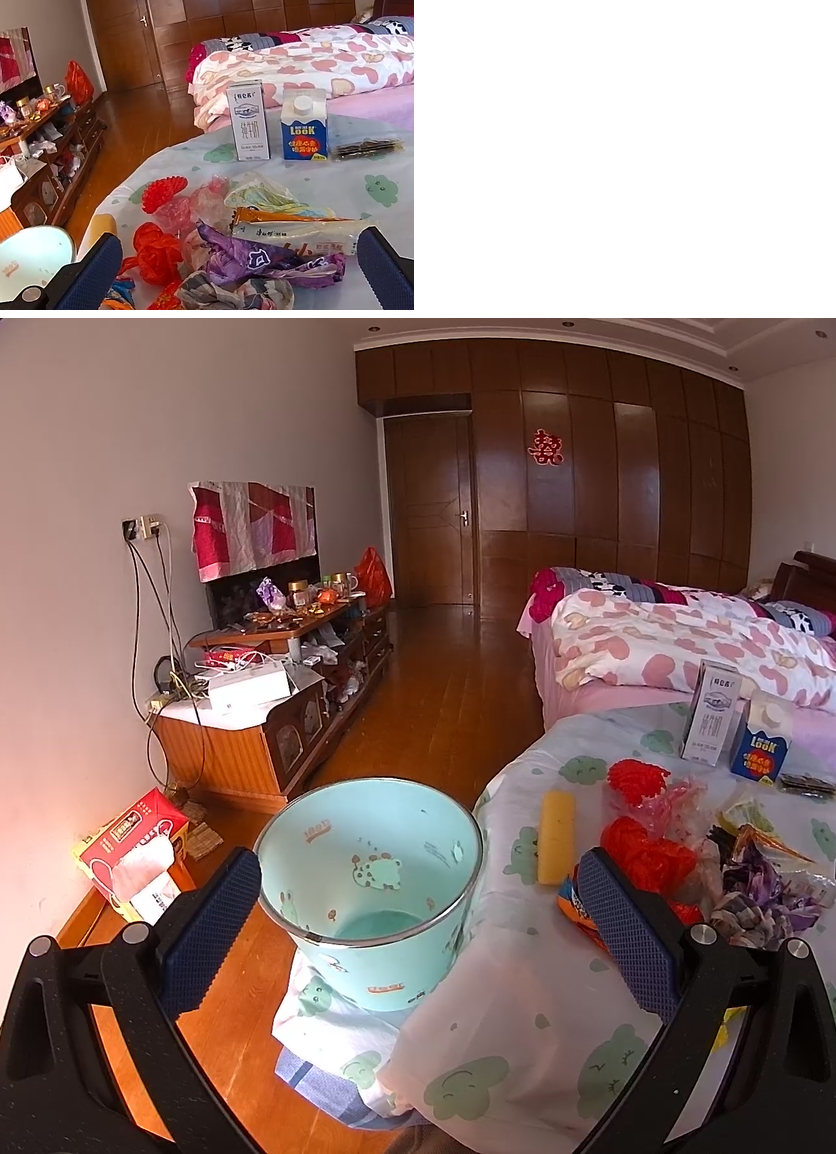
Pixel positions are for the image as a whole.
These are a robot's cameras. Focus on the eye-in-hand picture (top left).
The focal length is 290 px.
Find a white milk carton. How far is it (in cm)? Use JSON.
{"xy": [251, 121], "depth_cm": 45.8}
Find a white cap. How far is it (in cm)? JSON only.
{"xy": [306, 103], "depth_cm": 42.9}
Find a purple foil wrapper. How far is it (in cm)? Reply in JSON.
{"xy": [241, 256], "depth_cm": 21.9}
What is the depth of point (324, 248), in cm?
26.4
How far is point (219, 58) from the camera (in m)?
1.448
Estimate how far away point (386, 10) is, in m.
2.534
